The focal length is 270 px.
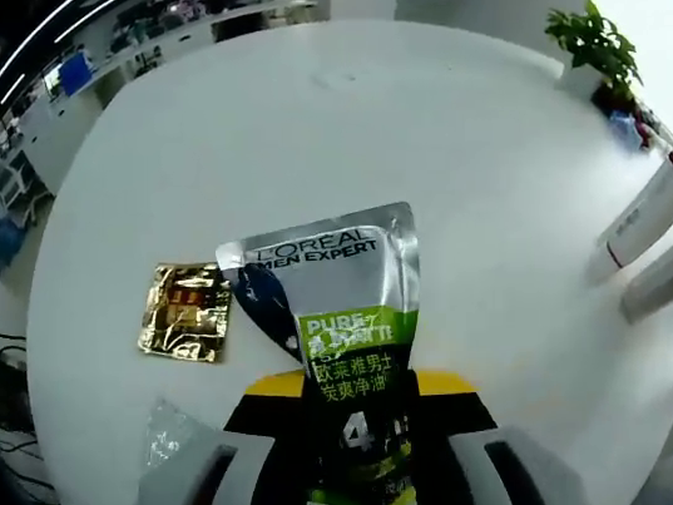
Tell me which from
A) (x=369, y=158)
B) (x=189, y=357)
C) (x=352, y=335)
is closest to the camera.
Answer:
(x=352, y=335)

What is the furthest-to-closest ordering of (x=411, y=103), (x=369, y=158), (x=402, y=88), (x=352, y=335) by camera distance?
(x=402, y=88) > (x=411, y=103) > (x=369, y=158) > (x=352, y=335)

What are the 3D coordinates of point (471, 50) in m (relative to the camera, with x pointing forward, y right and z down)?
(0.488, 0.352, -0.549)

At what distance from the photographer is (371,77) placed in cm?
31.0

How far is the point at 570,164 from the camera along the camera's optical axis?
227mm

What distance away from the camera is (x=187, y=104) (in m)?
0.296

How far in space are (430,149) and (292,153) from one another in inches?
4.83

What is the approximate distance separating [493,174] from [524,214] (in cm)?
4.8

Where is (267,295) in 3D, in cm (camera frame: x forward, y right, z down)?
(12.3, -3.3, 2.0)

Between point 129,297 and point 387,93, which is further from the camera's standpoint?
point 387,93

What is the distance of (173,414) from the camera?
0.356 ft

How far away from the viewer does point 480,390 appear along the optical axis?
0.377ft

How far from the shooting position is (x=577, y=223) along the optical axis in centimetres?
17.6

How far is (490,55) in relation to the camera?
49.2cm

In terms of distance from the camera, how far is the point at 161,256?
0.163m

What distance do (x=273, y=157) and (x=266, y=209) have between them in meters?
0.060

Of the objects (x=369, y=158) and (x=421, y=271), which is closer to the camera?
(x=421, y=271)

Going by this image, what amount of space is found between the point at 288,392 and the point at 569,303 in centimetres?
19.6

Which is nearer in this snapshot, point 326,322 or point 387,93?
point 326,322

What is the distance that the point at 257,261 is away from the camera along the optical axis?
13.6 centimetres

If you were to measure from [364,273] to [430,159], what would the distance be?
0.144m

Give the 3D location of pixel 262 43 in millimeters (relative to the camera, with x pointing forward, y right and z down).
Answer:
(468, -184, -497)

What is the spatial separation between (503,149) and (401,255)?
20.4 centimetres
